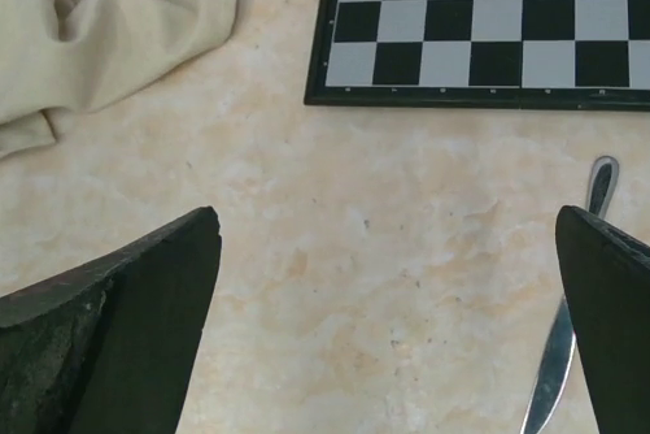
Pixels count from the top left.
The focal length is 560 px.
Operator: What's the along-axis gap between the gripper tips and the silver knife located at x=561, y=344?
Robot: 0.049 meters
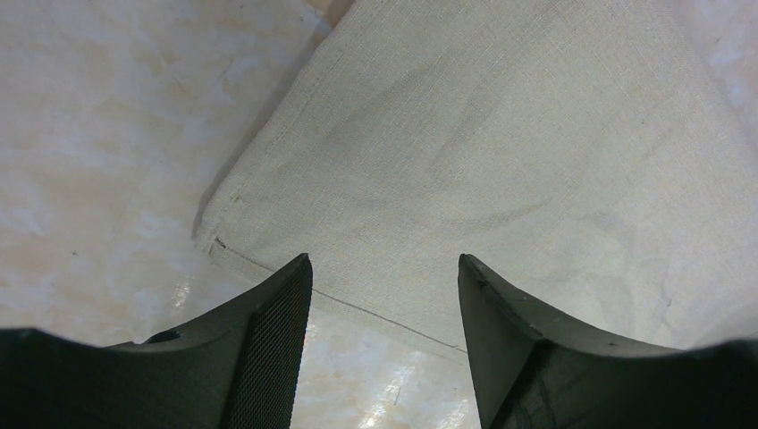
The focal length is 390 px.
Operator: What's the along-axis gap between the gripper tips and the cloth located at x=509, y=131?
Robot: 0.091 meters
